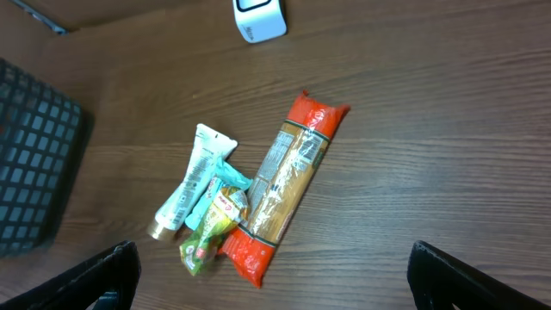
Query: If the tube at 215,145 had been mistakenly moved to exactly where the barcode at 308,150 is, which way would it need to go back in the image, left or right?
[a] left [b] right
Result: a
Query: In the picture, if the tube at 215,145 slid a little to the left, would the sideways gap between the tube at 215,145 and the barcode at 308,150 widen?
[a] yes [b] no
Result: a
